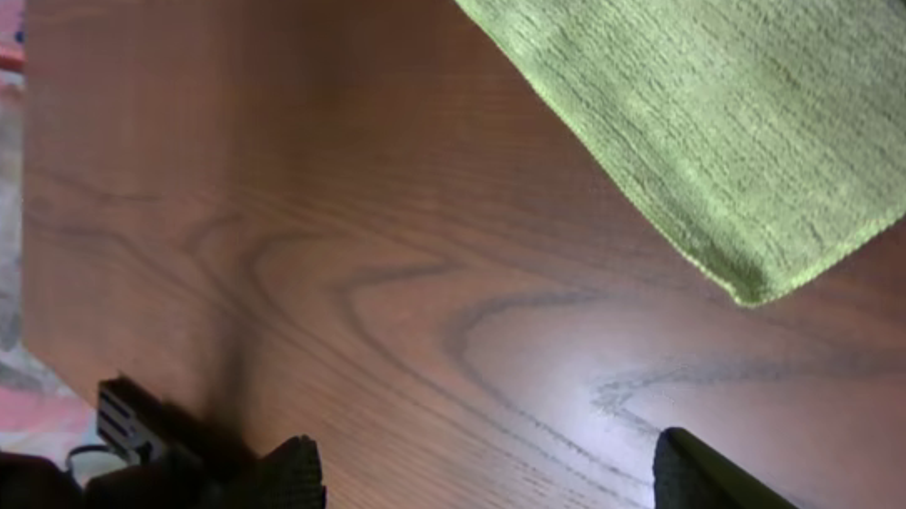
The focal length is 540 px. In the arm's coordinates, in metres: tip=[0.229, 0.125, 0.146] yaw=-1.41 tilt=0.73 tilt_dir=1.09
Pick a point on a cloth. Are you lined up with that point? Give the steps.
Cloth: at (780, 104)
Going straight down, the gripper lands at: (702, 355)
Offset right in the picture ≈ 0.030 m
Offset up in the picture ≈ 0.093 m
Picture right, in the arm's axes = (cos(yaw), sin(yaw)) = (cos(-1.41), sin(-1.41)) = (0.160, -0.987)
Picture up, in the arm's axes = (-sin(yaw), cos(yaw)) = (0.987, 0.160)
Move = offset right × picture right + offset up × picture up = 0.030 × (0.160, -0.987) + 0.093 × (0.987, 0.160) = (0.097, -0.015) m
Target = tip + move = (0.229, 0.125) + (0.097, -0.015) = (0.326, 0.110) m
Length of the move = √(0.097² + (-0.015)²) = 0.098 m
Lined up (within 0.02 m)? 0.098 ≥ 0.02, so no
